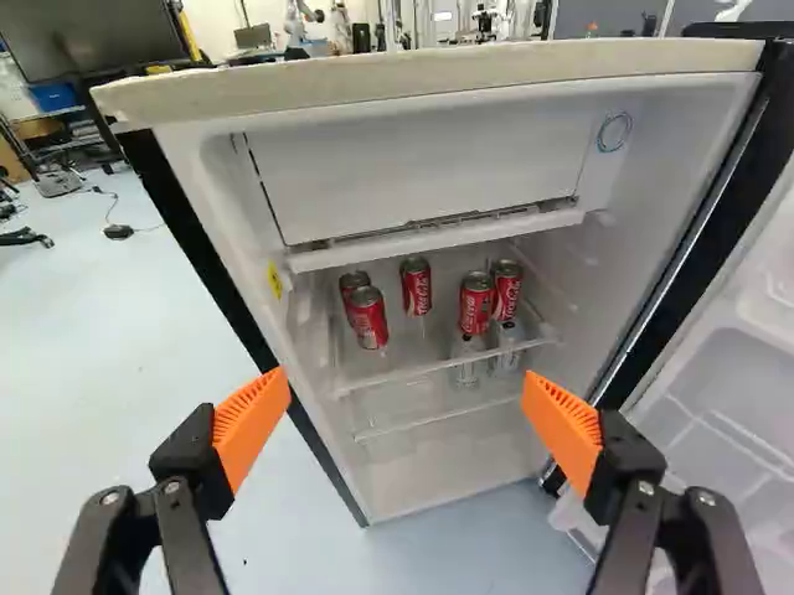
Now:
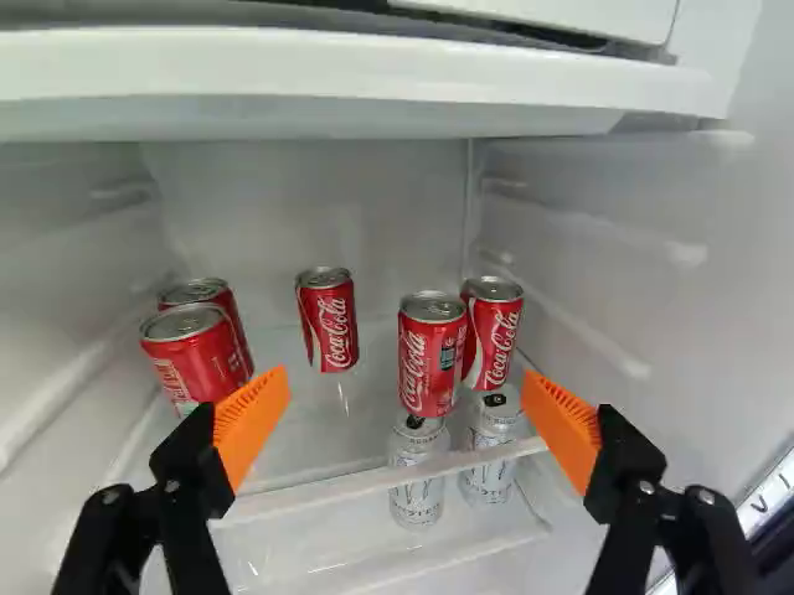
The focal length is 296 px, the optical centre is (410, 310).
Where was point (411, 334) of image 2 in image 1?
[468, 296]
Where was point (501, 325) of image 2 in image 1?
[511, 288]
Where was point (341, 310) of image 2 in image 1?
[426, 283]
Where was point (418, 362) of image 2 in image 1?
[471, 309]
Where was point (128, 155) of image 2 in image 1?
hidden
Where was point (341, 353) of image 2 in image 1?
[424, 305]
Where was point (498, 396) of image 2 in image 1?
[510, 323]
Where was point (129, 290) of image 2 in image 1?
[321, 281]
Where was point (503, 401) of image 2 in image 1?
[512, 325]
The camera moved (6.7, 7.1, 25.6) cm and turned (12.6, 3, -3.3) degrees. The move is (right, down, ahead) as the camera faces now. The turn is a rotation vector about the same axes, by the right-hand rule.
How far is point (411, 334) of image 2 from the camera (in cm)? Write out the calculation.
Match in image 1: (468, 296)
Lens distortion: small
Corrected for the turn = (468, 296) rotated by (-12.6, -3, 3.3) degrees = (452, 364)
Disparity in x = 452 - 411 = 41 px
Pixels from centre = 452 - 410 = 42 px
Depth = (focal length * move right - pixels from centre * move ahead) / disparity = (296 * 6.7 - 42 * 25.6) / 41 = (1983.2 - 1075.2) / 41 = 908 / 41 = 22.1 cm
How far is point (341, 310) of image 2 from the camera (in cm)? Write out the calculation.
Match in image 1: (426, 283)
Lens distortion: small
Corrected for the turn = (426, 283) rotated by (-12.6, -3, 3.3) degrees = (410, 349)
Disparity in x = 410 - 341 = 69 px
Pixels from centre = 410 - 410 = 0 px
Depth = (focal length * move right - pixels from centre * move ahead) / disparity = (296 * 6.7 - 0 * 25.6) / 69 = (1983.2 - 0) / 69 = 1983.2 / 69 = 28.7 cm
